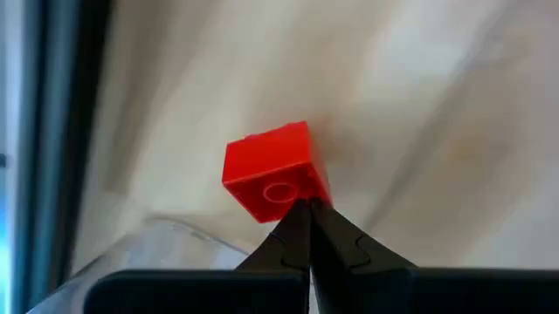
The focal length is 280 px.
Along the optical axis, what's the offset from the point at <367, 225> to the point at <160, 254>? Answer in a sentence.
Along the viewing axis, the point at <160, 254> lies beyond the point at <367, 225> by 2.5 cm.

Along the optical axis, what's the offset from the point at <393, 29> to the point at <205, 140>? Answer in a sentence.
Along the viewing axis, the point at <205, 140> lies beyond the point at <393, 29> by 2.7 cm.

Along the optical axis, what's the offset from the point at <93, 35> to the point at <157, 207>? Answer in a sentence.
Along the viewing axis, the point at <157, 207> lies beyond the point at <93, 35> by 3.7 cm.

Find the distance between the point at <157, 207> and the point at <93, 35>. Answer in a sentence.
From the point at <157, 207> to the point at <93, 35> it is 8.2 cm.

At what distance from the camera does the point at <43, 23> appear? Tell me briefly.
The depth of the point at <43, 23> is 10.1 cm.

